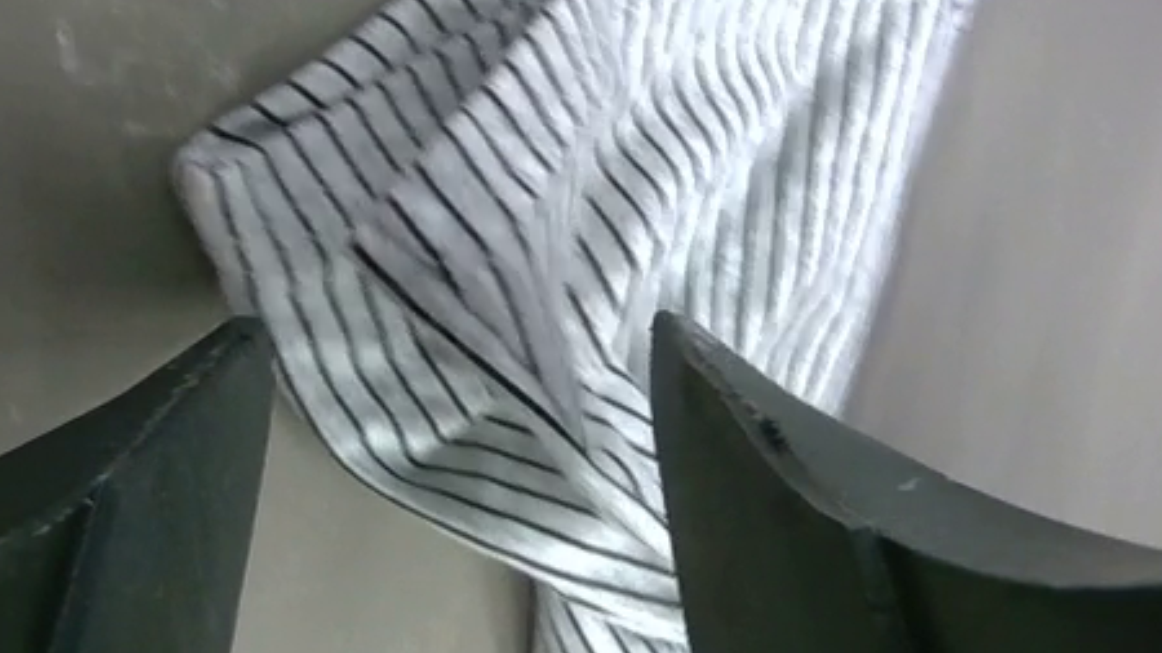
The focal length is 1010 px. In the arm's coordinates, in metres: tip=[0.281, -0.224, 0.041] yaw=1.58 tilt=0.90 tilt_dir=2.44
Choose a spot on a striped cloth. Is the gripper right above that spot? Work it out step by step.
Striped cloth: pixel (644, 158)
Going straight down, the gripper lands at: (397, 314)
Gap right in the picture ~ 0.056 m
Gap up in the picture ~ 0.018 m
Picture right, in the arm's axes = (cos(yaw), sin(yaw)) = (cos(1.58), sin(1.58)) = (-0.009, 1.000)
Picture up, in the arm's axes = (-sin(yaw), cos(yaw)) = (-1.000, -0.009)
Move = gap right * picture right + gap up * picture up = 0.056 * (-0.009, 1.000) + 0.018 * (-1.000, -0.009) = (-0.019, 0.056) m
Goal = tip + move = (0.281, -0.224) + (-0.019, 0.056) = (0.262, -0.168) m
Distance to move = sqrt((-0.019)**2 + 0.056**2) = 0.059 m
Lined up (within 0.02 m)? 0.059 >= 0.02, so no
